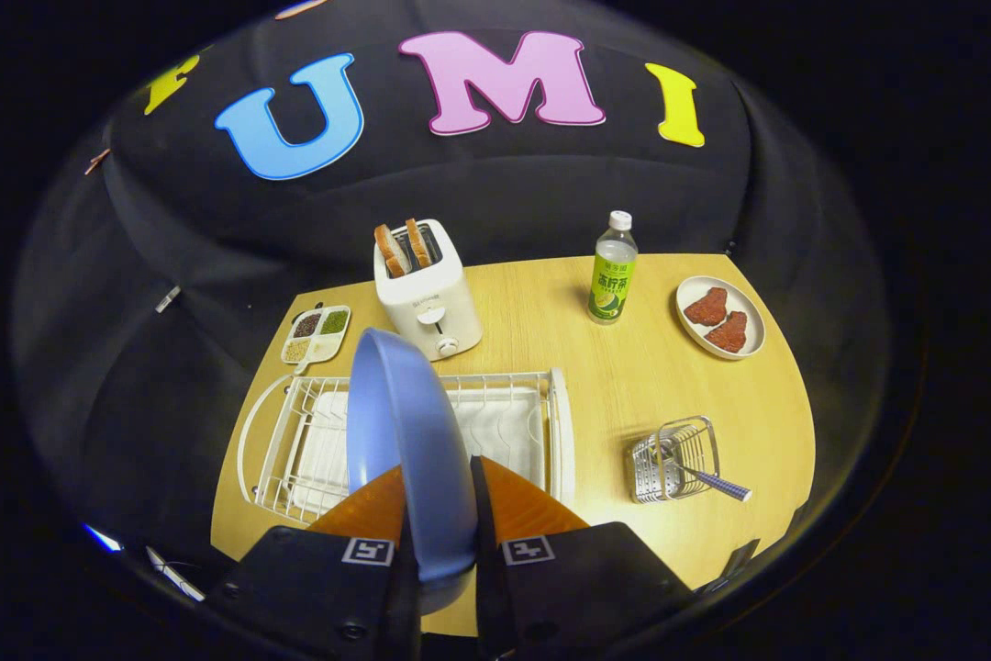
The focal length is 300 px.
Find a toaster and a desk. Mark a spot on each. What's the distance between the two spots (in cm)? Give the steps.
Toaster: pixel (426, 294), depth ≈ 36.5 cm
Desk: pixel (646, 366), depth ≈ 38.4 cm
Difference across the image ≈ 34.2 cm
Depth difference = 38.4 - 36.5 = 1.9 cm
Distance = sqrt(difference across the image^2 + depth difference^2) = sqrt(34.2^2 + 1.9^2) = 34.3 cm
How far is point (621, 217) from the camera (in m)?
0.30
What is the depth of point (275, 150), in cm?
38.9
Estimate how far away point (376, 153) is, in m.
0.44
